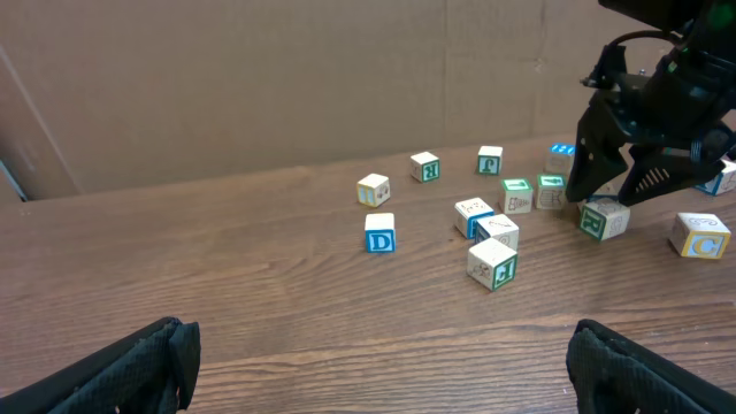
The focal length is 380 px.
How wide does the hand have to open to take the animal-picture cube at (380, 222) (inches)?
~1 inch.
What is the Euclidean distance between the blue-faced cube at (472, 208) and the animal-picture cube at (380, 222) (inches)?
~4 inches.
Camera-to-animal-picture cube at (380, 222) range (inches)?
~15 inches.
